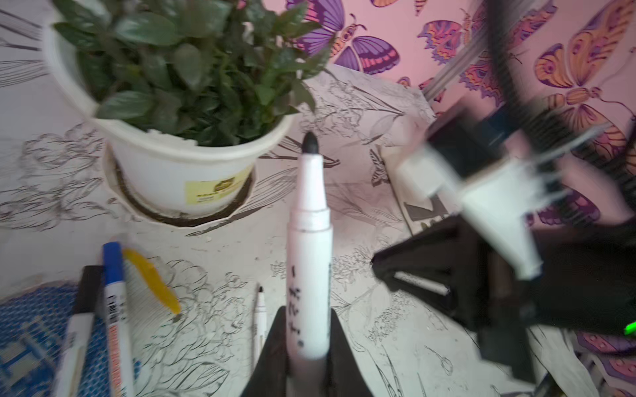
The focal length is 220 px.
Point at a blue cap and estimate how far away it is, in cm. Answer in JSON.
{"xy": [113, 259], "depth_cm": 19.7}
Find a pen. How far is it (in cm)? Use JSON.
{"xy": [80, 321], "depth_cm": 16.9}
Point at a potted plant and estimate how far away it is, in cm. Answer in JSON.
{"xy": [195, 70], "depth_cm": 11.6}
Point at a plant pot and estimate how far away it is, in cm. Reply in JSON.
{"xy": [188, 178], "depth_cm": 17.9}
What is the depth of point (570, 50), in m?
0.491
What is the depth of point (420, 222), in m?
0.428
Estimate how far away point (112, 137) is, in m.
0.127
